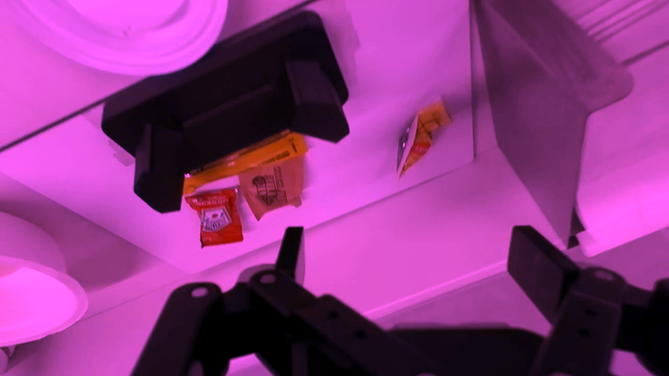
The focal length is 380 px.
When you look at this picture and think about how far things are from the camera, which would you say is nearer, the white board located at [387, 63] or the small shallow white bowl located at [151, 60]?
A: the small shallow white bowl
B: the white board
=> A
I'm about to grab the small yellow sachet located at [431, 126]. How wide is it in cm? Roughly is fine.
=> 2 centimeters.
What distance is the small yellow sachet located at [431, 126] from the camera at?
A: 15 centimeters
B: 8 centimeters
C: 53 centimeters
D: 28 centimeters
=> D
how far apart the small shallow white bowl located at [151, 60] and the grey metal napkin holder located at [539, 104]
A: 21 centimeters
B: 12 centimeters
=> A
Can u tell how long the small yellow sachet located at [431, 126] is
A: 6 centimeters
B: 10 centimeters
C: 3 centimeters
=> A
